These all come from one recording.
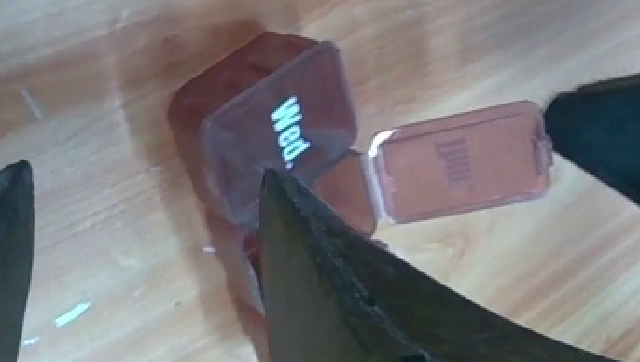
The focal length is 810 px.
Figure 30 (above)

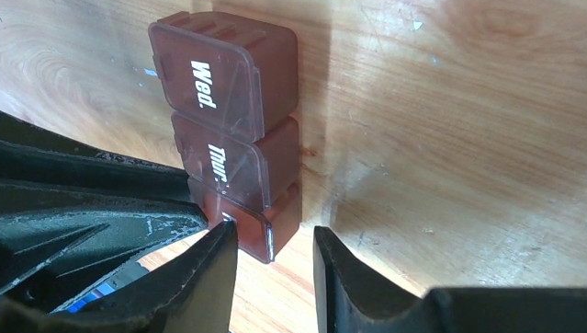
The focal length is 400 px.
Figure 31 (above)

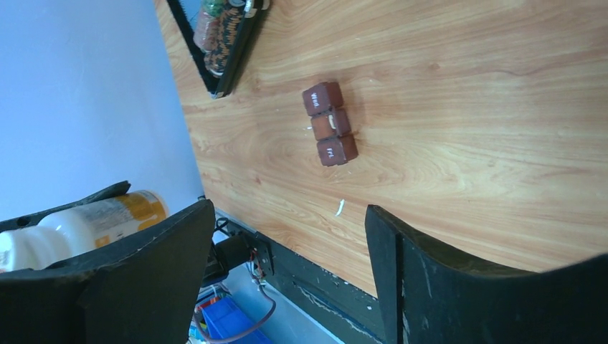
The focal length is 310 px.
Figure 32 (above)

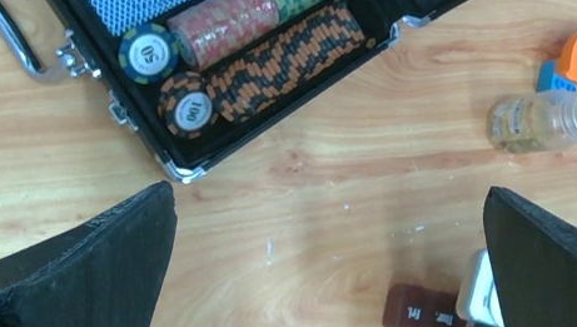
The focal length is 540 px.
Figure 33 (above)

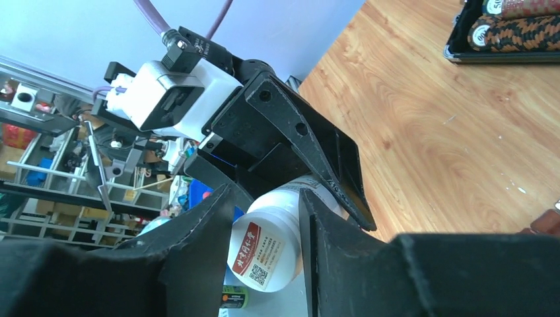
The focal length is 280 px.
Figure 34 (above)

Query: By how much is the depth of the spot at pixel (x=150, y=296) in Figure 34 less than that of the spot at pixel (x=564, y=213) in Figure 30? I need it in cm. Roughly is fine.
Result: 25 cm.
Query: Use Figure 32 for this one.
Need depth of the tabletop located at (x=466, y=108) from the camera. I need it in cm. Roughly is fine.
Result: ~23 cm.
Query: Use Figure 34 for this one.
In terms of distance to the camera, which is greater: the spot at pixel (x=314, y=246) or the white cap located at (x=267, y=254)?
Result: The white cap located at (x=267, y=254).
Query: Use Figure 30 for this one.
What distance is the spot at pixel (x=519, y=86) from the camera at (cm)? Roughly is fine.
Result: ~27 cm.
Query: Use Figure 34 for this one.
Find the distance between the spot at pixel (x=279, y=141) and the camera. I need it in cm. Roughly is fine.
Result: ~23 cm.
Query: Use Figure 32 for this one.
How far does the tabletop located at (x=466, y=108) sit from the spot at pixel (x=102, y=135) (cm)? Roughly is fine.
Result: ~79 cm.
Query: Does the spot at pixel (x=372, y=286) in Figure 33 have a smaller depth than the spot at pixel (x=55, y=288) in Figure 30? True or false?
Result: False.
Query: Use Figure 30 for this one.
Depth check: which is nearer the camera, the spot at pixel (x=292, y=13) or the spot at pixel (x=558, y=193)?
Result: The spot at pixel (x=292, y=13).
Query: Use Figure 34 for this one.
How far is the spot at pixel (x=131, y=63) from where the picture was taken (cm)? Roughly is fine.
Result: ~70 cm.
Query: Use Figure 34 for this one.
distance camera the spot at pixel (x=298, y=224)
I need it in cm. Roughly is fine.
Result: ~14 cm.
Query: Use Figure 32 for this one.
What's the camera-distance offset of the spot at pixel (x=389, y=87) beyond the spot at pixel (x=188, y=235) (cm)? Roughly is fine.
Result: ~16 cm.
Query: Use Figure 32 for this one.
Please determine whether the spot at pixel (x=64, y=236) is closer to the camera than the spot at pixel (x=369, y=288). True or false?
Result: True.
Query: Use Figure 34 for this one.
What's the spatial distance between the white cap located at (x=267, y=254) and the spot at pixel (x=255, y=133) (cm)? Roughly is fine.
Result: ~10 cm.
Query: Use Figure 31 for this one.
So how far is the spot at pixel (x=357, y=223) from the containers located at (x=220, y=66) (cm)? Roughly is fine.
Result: ~7 cm.
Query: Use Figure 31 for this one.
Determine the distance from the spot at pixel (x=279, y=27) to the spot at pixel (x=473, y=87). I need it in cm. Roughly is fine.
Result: ~5 cm.
